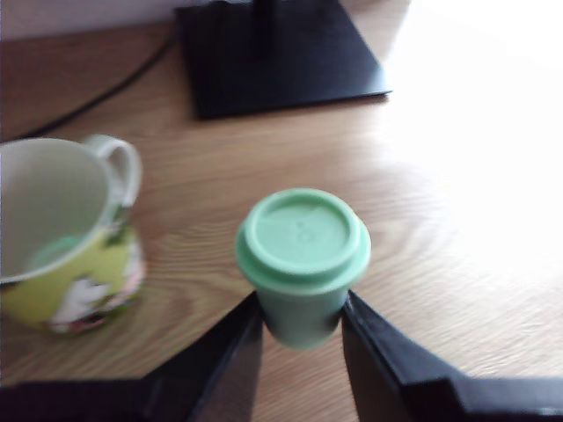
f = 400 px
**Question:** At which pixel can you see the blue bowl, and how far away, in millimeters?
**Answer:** I can't answer that: there isn't a blue bowl in the photo.

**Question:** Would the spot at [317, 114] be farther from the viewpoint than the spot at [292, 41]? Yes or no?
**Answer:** No.

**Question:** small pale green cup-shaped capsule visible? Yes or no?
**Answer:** Yes.

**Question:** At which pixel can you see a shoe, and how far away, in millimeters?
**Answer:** I can't find the shoe in this picture.

